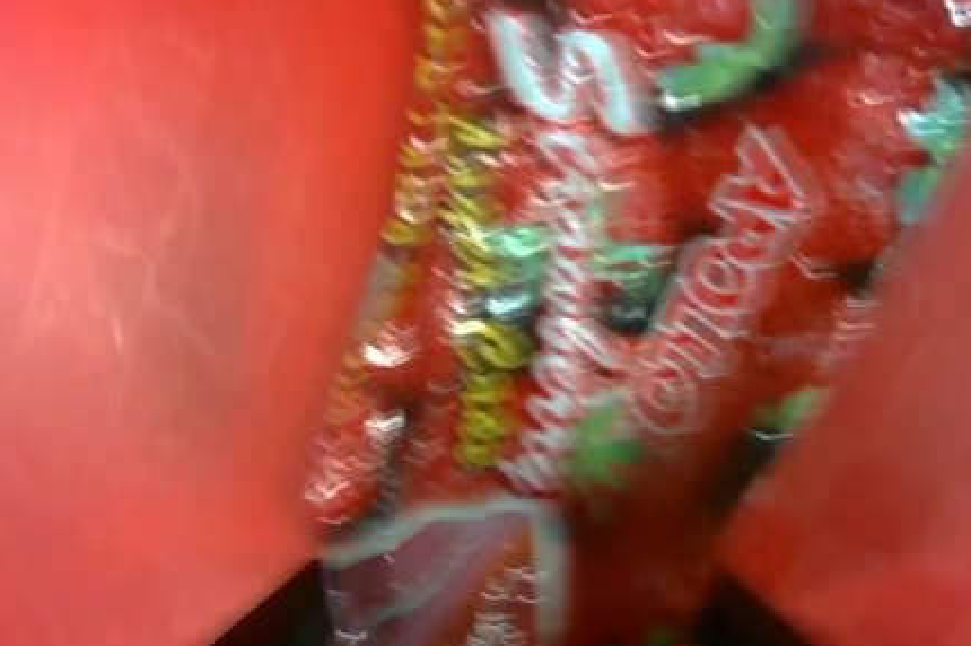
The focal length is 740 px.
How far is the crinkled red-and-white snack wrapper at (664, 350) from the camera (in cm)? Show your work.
True size: about 5.5 cm
Edges: (368, 287), (827, 385)
Size in the image = sqrt((827 - 368)^2 + (385 - 287)^2) = 469 px
Depth = focal length * true size / size in the image = 740 * 5.5 / 469 = 8.7 cm
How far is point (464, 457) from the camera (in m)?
0.084
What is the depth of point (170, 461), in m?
0.094
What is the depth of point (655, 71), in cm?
7.5
